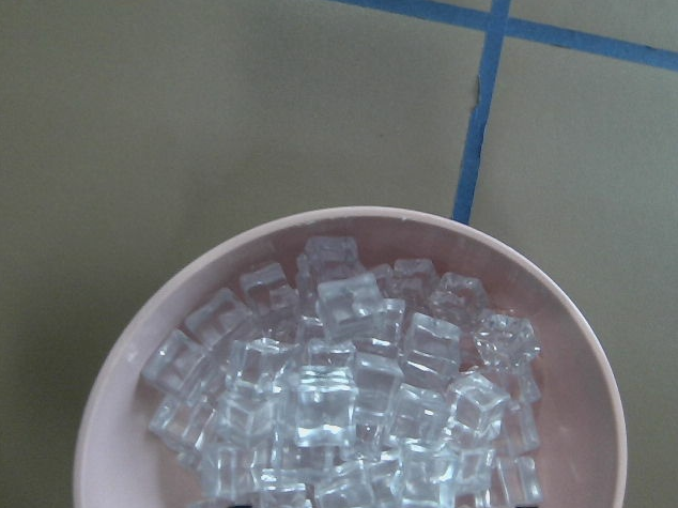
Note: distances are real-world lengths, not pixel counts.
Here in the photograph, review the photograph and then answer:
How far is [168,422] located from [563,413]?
0.172 meters

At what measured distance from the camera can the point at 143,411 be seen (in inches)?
8.22

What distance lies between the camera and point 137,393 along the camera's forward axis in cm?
20.1

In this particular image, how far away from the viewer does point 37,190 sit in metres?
0.255

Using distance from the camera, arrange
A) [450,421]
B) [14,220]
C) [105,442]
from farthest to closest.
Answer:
[14,220] > [450,421] > [105,442]

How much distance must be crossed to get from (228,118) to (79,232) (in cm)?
9.8

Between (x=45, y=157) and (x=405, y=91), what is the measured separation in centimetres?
19.1

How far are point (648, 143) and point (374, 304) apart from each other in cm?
19.5

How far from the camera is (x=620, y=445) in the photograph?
0.184 m

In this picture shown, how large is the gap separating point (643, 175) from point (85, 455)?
303 millimetres

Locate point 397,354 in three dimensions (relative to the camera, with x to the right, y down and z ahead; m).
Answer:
(0.026, 0.044, 0.219)

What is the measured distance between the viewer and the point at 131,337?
0.165 metres

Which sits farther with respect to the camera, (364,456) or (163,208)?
(163,208)

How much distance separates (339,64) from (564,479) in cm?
22.6

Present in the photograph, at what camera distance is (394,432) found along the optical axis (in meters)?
0.217

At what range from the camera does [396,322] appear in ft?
0.716

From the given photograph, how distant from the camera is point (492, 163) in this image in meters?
0.271

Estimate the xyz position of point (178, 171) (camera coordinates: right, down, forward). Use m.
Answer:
(-0.084, -0.043, 0.259)

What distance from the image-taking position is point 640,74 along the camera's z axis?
27.3 cm

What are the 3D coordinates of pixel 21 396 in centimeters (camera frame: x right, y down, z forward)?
(-17.0, 7.6, 26.5)

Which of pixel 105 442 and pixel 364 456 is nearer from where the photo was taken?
pixel 105 442

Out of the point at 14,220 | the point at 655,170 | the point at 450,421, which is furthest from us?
the point at 655,170

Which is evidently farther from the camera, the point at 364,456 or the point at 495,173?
the point at 495,173
